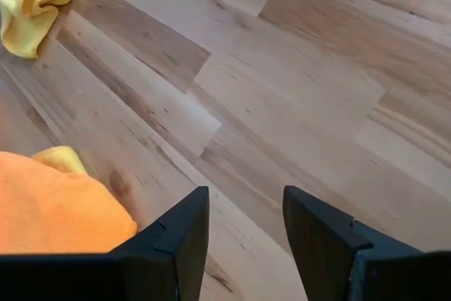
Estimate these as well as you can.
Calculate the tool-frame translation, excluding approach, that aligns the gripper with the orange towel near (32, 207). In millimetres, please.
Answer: left 180 millimetres, then down 74 millimetres
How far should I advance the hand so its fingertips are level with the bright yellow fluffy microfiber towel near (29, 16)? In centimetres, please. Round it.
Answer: roughly 29 centimetres
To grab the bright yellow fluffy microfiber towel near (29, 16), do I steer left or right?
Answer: left
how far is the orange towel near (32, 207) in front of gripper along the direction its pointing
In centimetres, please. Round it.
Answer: roughly 11 centimetres
